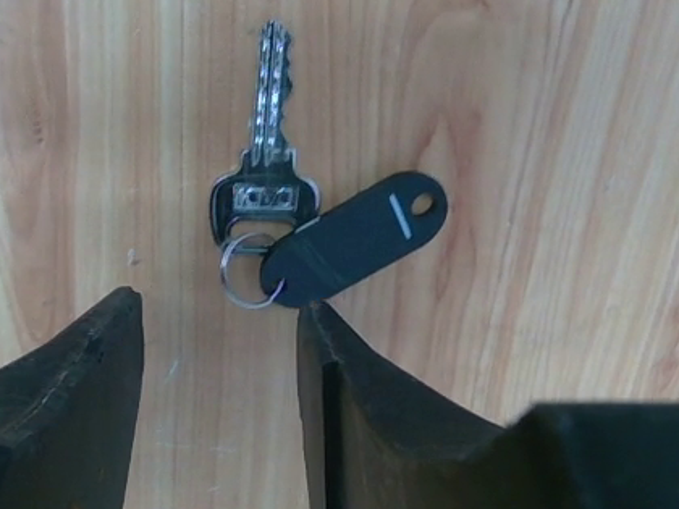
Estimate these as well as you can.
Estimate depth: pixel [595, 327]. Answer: About 20.5 centimetres from the camera.
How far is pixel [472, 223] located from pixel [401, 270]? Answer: About 2.1 centimetres apart.
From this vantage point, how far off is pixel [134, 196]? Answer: It's 15.0 centimetres away.
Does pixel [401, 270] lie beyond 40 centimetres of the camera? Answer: no
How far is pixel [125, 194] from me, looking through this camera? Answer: Pixel [125, 194] sits about 14.9 centimetres away.
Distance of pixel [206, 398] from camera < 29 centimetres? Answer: yes
